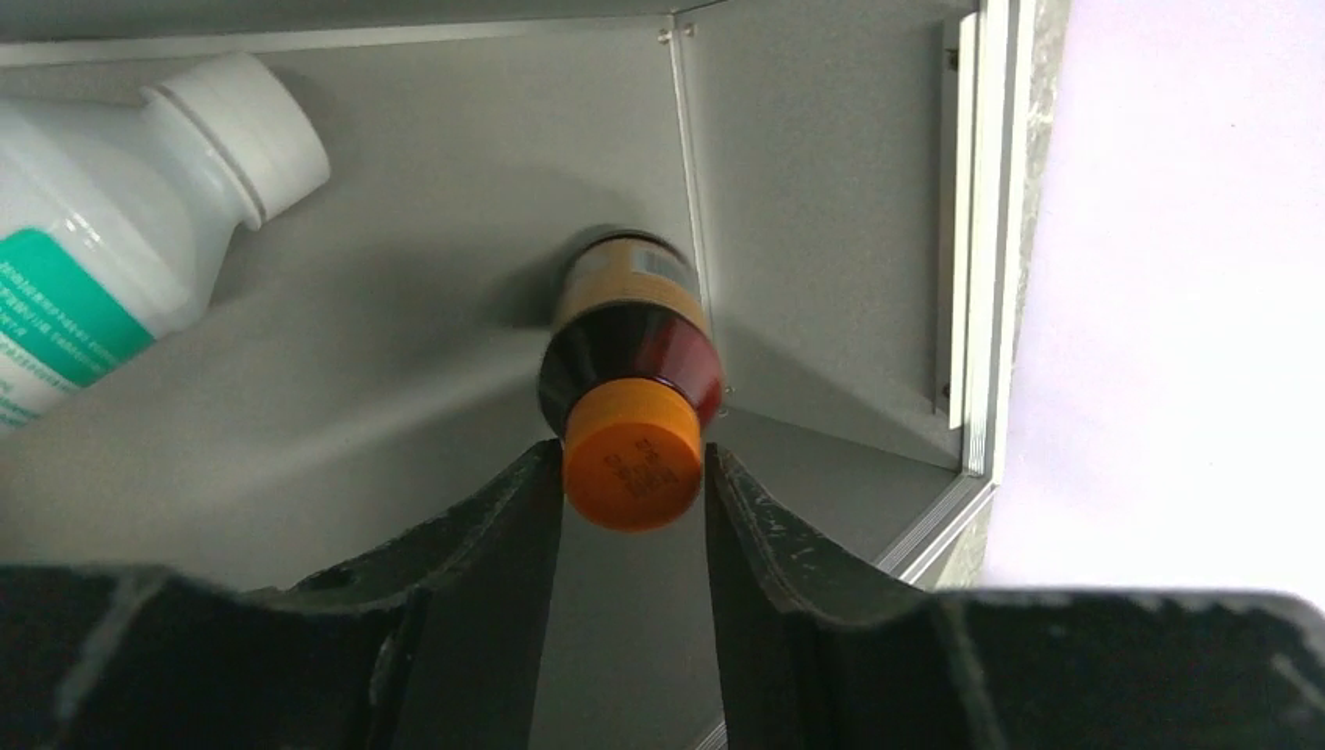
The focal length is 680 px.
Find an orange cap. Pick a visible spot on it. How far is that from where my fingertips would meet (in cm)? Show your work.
Where the fingertips would meet: at (632, 458), depth ≈ 14.9 cm
Orange cap: at (632, 464), depth ≈ 13.2 cm
Forward = object depth - fingertip depth = 13.2 - 14.9 = -1.7 cm
Right of the fingertips ≈ 0.0 cm
Down from the fingertips ≈ -0.1 cm
Distance = sqrt(forward^2 + right^2 + down^2) = sqrt((-1.7)^2 + 0.0^2 + (-0.1)^2) = 1.7 cm
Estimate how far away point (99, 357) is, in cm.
11.2
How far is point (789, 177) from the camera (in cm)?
22.2
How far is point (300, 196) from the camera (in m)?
0.138
